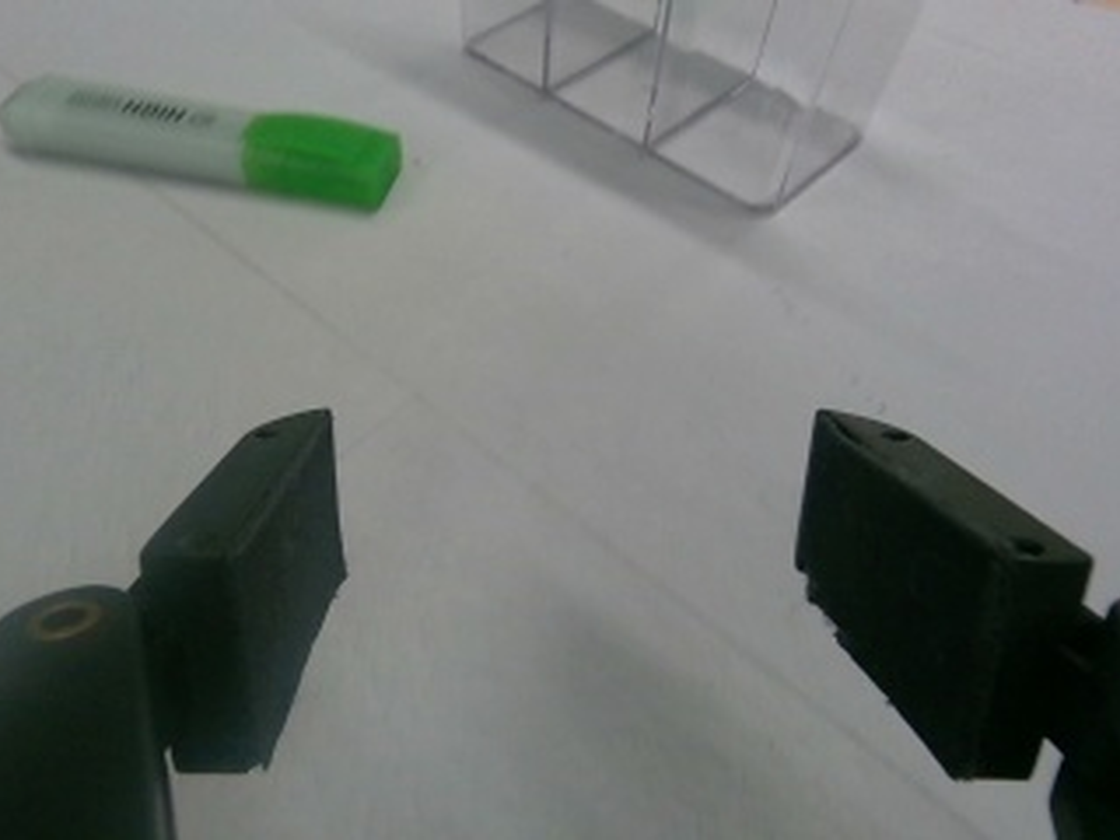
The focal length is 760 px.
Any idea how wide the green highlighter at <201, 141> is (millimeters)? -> Approximately 22 mm
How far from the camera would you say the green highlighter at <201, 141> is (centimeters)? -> Approximately 21.3 cm
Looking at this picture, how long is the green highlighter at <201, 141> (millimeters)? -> Approximately 119 mm
